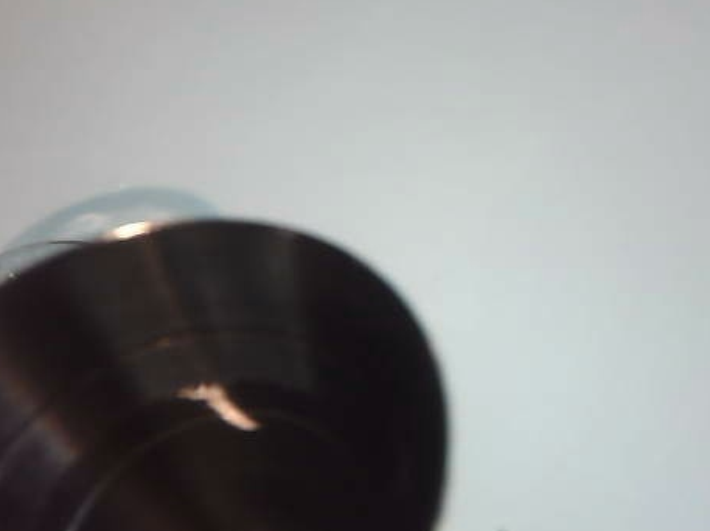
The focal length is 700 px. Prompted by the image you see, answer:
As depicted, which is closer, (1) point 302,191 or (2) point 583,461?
(2) point 583,461

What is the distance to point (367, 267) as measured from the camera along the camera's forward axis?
0.753 feet

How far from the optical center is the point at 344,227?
24.4cm

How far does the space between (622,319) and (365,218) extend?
0.09m

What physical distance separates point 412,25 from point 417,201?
121 mm

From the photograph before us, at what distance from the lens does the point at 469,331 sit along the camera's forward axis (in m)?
0.21

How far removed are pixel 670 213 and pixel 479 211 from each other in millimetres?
63

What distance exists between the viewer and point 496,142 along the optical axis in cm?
26.5

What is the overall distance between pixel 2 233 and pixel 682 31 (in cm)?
28.4

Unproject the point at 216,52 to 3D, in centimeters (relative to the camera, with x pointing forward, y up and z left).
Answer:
(33.6, 9.9, 6.4)

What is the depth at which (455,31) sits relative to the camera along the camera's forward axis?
1.059 feet

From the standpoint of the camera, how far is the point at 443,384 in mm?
195

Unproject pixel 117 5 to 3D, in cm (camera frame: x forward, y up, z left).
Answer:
(38.1, 13.5, 12.3)

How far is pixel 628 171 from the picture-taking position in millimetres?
244

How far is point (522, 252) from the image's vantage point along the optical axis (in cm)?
22.5

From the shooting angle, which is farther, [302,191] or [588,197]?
[302,191]

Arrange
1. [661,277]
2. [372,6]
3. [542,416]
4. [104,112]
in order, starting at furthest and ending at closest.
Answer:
[372,6], [104,112], [661,277], [542,416]

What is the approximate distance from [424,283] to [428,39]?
14.7 cm

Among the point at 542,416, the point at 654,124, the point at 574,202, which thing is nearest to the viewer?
the point at 542,416

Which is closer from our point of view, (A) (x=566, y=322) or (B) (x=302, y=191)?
(A) (x=566, y=322)

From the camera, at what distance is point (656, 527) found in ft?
0.53

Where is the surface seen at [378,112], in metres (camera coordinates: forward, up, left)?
(0.288, 0.062, -0.010)

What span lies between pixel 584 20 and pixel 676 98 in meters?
0.07
